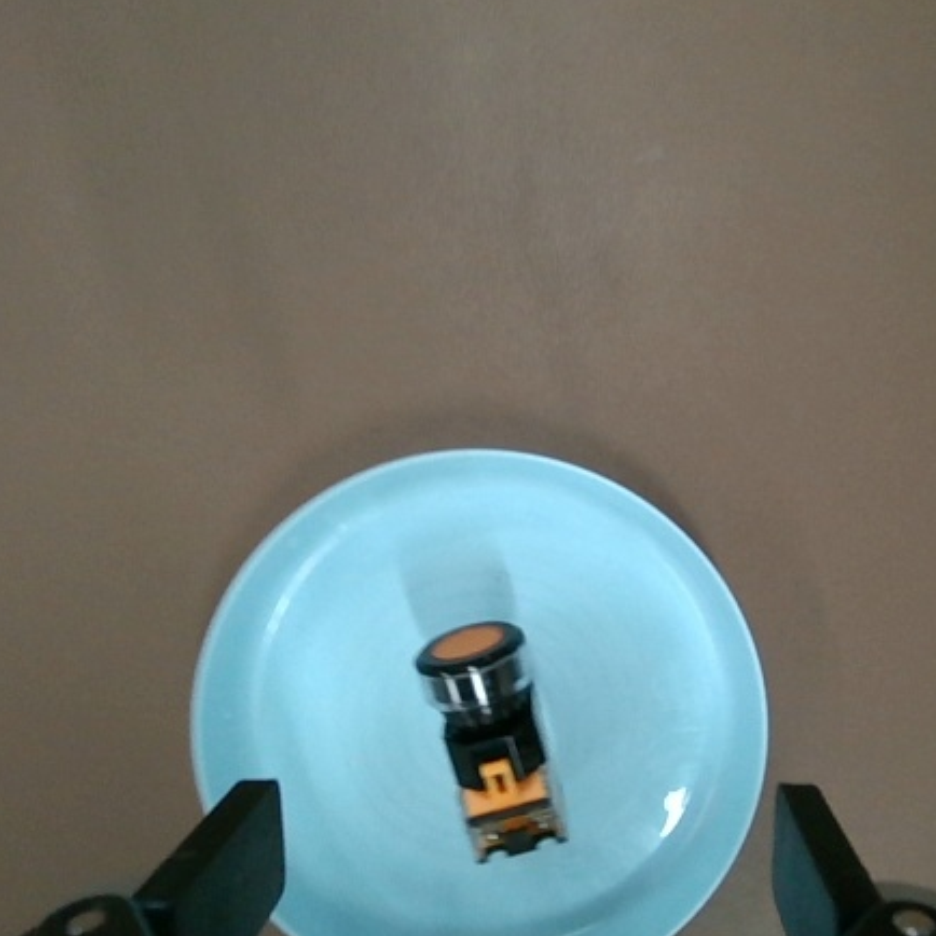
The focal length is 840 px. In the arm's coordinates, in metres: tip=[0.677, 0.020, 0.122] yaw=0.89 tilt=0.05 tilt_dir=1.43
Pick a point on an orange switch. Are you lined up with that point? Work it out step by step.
Orange switch: at (484, 732)
Spot straight below the gripper: (533, 697)
Gap right in the image: about -0.014 m
Gap up in the image: about -0.009 m
Image right, in the arm's axes = (cos(yaw), sin(yaw)) = (cos(0.89), sin(0.89)) = (0.629, 0.777)
Image up, in the arm's axes = (-sin(yaw), cos(yaw)) = (-0.777, 0.629)
Move = gap right * image right + gap up * image up = -0.014 * (0.629, 0.777) + (-0.009) * (-0.777, 0.629) = (-0.002, -0.017) m
Target = tip + move = (0.677, 0.020) + (-0.002, -0.017) = (0.675, 0.003) m
Length of the move = sqrt((-0.002)^2 + (-0.017)^2) = 0.017 m
Lined up (within 0.02 m)? 0.017 < 0.02, so yes
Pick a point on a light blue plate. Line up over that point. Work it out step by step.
Light blue plate: at (315, 678)
Spot straight below the gripper: (533, 697)
Gap right in the image: about -0.073 m
Gap up in the image: about 0.001 m
Image right, in the arm's axes = (cos(yaw), sin(yaw)) = (cos(0.89), sin(0.89)) = (0.629, 0.777)
Image up, in the arm's axes = (-sin(yaw), cos(yaw)) = (-0.777, 0.629)
Move = gap right * image right + gap up * image up = -0.073 * (0.629, 0.777) + 0.001 * (-0.777, 0.629) = (-0.047, -0.056) m
Target = tip + move = (0.677, 0.020) + (-0.047, -0.056) = (0.630, -0.036) m
Length of the move = sqrt((-0.047)^2 + (-0.056)^2) = 0.073 m
Already lined up (within 0.02 m)? 0.073 >= 0.02, so no
